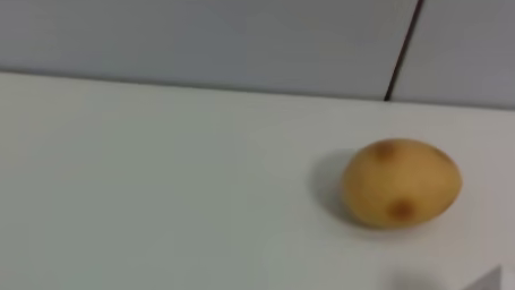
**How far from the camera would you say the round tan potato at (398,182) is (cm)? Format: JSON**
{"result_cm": 42.7}

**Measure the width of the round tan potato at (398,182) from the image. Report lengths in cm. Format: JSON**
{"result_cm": 7.3}

